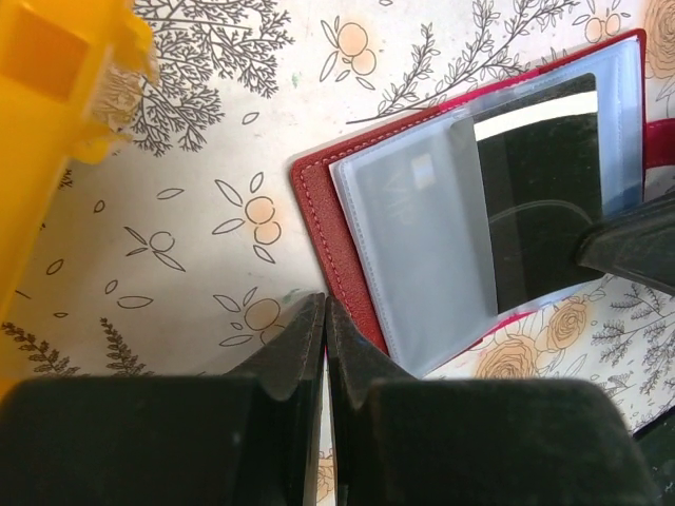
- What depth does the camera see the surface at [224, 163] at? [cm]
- Approximately 12.6 centimetres.
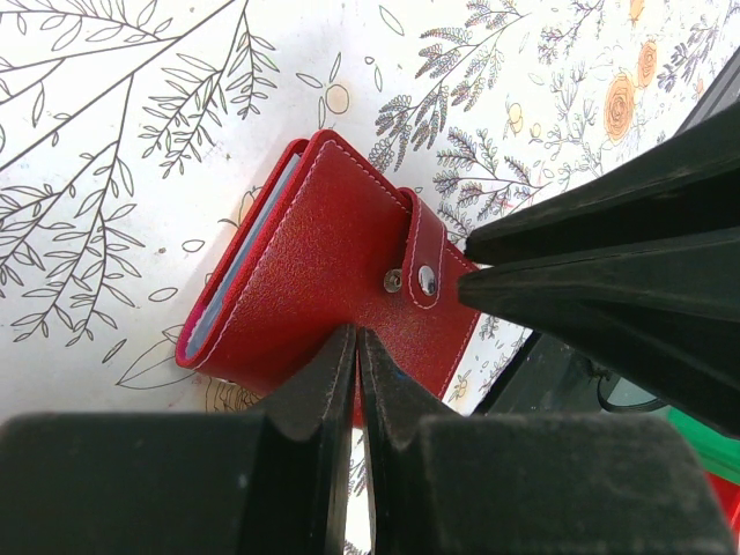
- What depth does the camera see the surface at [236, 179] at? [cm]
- Approximately 12.9 centimetres.
